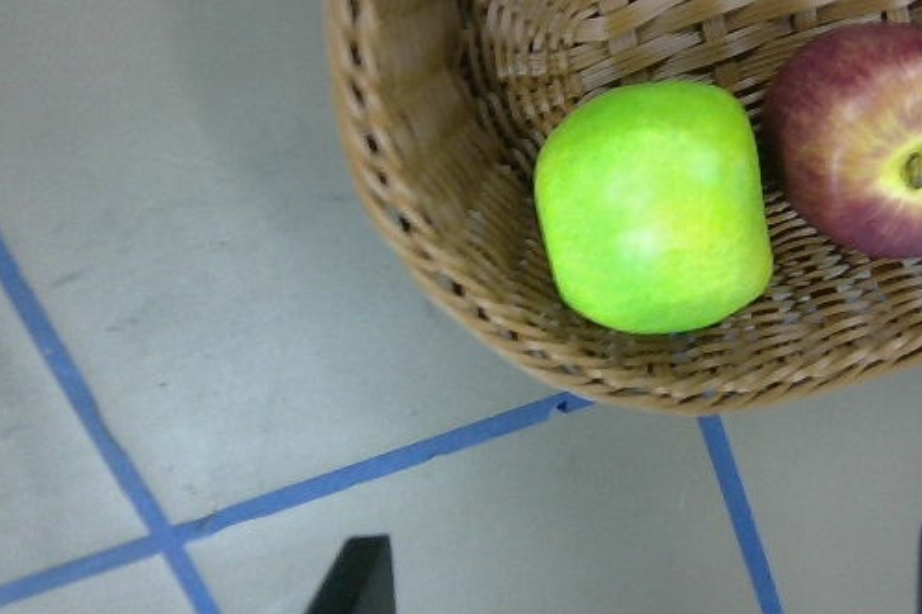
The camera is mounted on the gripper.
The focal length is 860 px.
I'm trying to aim at the green apple at pixel <687, 238> — tell me the sideways and up/down shift. (in centimeters) Tell me briefly. Jog 1.9 centimeters to the right and 4.5 centimeters up.
I'm trying to aim at the red apple at pixel <893, 121> — tell me the sideways and up/down shift. (in centimeters) Tell me briefly. Jog 8.3 centimeters to the right and 8.1 centimeters up.
